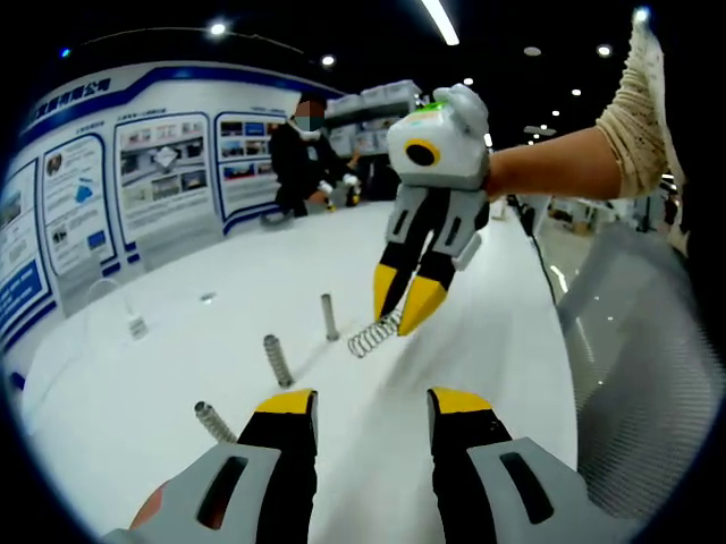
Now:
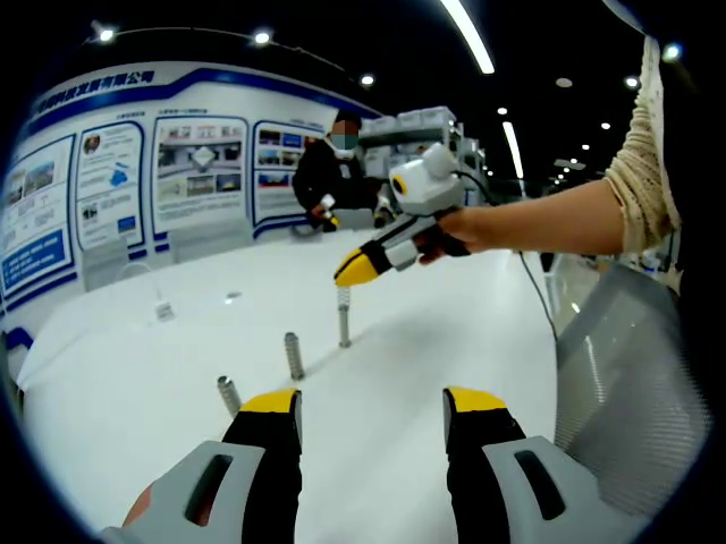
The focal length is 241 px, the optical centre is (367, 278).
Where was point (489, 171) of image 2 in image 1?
hidden
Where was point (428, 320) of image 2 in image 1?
hidden
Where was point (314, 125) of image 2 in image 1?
[276, 110]
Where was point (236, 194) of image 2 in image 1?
[202, 190]
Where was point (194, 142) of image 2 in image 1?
[155, 143]
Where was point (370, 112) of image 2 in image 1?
[332, 92]
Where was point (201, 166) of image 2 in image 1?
[164, 167]
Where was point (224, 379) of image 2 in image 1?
[201, 405]
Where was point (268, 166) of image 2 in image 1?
[232, 157]
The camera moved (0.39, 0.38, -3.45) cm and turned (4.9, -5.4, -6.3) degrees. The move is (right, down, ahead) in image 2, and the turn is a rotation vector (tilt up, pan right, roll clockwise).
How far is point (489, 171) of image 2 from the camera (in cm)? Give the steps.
Same point in image 1: hidden, so can't triangulate
Depth by eye: about 466.8 cm
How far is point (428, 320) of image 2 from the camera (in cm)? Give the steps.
Same point in image 1: hidden, so can't triangulate
Depth by eye: about 38.3 cm
